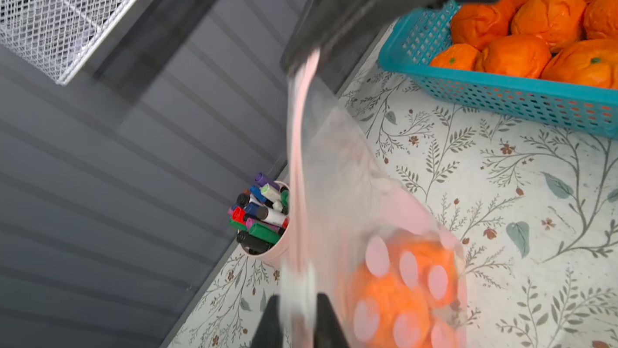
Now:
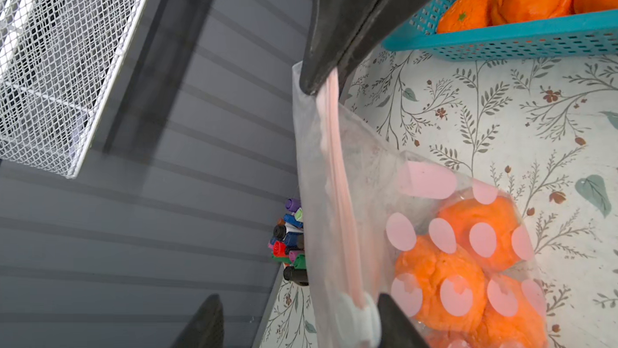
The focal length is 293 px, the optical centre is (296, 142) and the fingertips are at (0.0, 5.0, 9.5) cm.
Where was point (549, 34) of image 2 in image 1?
[516, 90]
